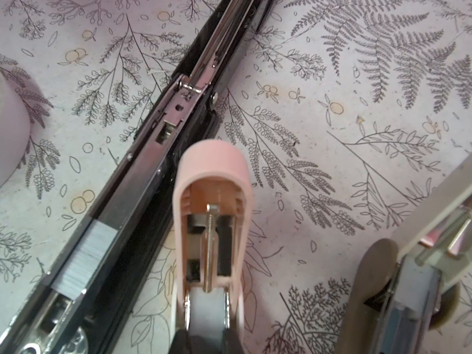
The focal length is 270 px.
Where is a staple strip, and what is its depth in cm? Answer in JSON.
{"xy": [83, 256], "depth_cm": 10.2}
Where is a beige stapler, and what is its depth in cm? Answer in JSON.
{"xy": [413, 316], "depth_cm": 10.6}
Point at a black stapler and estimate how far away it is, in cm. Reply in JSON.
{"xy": [133, 198], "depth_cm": 11.5}
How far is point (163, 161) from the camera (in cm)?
12.3
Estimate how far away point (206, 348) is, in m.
0.090
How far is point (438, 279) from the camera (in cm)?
10.8
